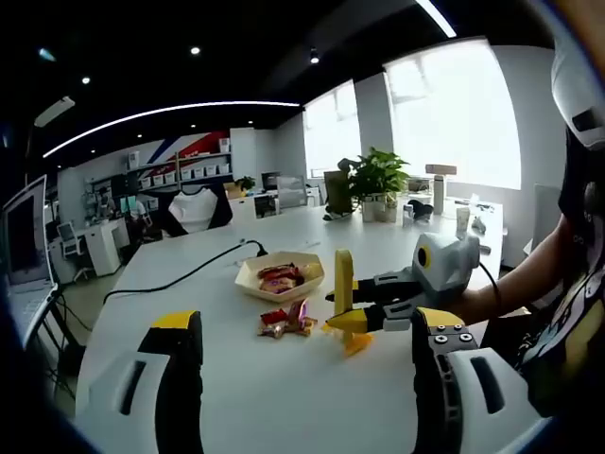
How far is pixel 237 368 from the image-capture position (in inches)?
8.22

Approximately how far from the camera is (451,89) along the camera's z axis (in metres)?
1.443

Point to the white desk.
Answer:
(284, 397)

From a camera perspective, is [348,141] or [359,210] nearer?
[359,210]

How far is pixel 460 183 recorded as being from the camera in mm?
1703

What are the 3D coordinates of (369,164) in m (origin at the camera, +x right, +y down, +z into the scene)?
(0.310, -0.306, 0.942)

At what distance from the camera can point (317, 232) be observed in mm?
827

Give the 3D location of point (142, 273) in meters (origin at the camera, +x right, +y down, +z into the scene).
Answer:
(-0.560, 0.166, 0.482)

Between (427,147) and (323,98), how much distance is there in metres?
2.351

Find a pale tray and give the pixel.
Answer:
(250, 281)

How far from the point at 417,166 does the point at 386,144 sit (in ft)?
1.858

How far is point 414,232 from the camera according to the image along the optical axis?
28.04 inches

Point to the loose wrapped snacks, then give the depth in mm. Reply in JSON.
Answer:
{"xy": [284, 322], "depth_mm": 306}

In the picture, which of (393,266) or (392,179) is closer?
(393,266)

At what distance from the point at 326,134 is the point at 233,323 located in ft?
12.484

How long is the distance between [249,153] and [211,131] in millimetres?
1229

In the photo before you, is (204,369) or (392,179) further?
(392,179)

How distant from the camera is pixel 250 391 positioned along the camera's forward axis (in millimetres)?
173

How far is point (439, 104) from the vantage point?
166.9 centimetres

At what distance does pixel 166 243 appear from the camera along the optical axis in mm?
806
